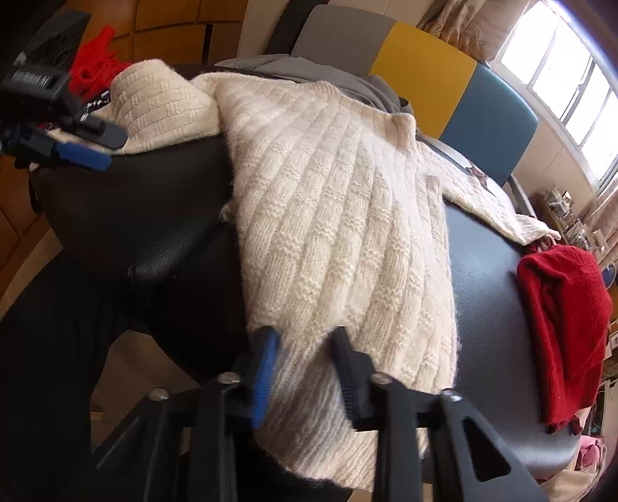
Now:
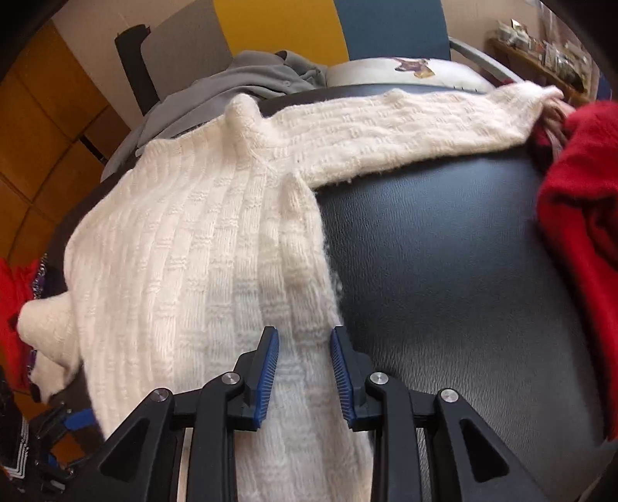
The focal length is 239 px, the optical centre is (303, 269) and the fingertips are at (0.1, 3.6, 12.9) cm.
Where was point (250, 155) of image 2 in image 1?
[407, 149]
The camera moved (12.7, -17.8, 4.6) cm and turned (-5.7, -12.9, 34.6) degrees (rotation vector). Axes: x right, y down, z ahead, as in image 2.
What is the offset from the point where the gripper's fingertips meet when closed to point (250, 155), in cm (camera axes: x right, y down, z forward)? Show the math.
In image 1: (407, 149)
Lens distortion: too large to triangulate
Depth ≈ 21.4 cm
Right of the camera ≈ -5.3 cm
Down from the camera ≈ -11.4 cm
From the fingertips = (right, down, depth) − fingertips = (-5.3, -11.4, 21.4) − (0.1, 3.6, 12.9) = (-5.4, -15.0, 8.5) cm
Between the fingers? no
